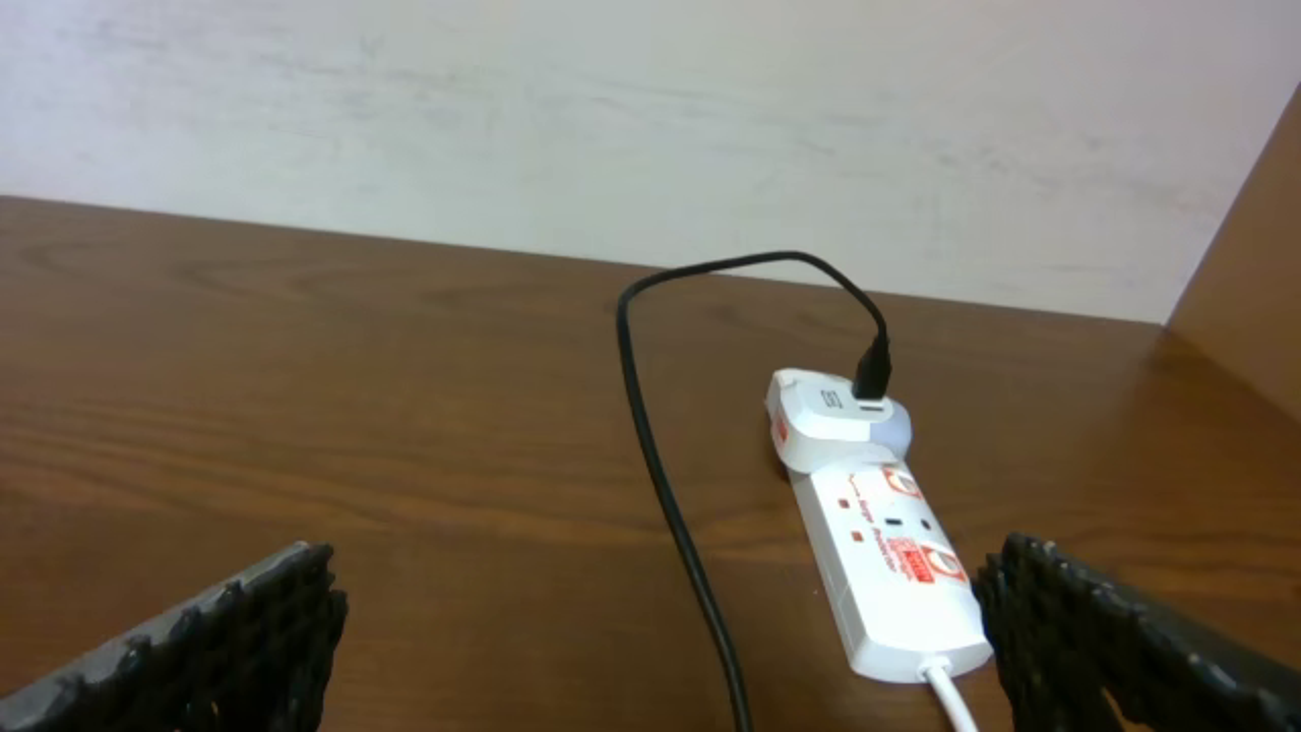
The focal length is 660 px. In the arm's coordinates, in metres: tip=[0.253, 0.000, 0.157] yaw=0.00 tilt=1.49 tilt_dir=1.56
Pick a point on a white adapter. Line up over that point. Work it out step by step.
White adapter: pixel (905, 608)
Spot straight below the gripper: below the picture
Gap right in the picture ≈ 0.128 m
Gap up in the picture ≈ 0.131 m
Picture right, in the arm's axes = (cos(yaw), sin(yaw)) = (cos(0.00), sin(0.00)) = (1.000, 0.000)
Picture up, in the arm's axes = (-sin(yaw), cos(yaw)) = (0.000, 1.000)
Move = gap right × picture right + gap up × picture up = 0.128 × (1.000, 0.000) + 0.131 × (0.000, 1.000) = (0.128, 0.131) m
New position = tip + move = (0.253, 0.000) + (0.128, 0.131) = (0.381, 0.131) m
Length of the move = √(0.128² + 0.131²) = 0.183 m
Lined up before moving (within 0.02 m)? 0.183 ≥ 0.02, so no
